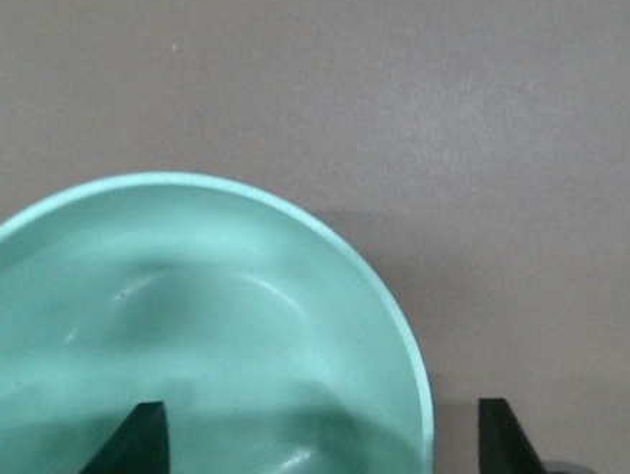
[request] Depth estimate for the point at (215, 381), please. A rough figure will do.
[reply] 0.18 m
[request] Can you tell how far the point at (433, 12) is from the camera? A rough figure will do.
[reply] 0.18 m
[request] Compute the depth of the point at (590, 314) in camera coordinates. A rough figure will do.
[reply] 0.18 m
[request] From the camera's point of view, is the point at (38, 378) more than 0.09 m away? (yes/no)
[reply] Yes
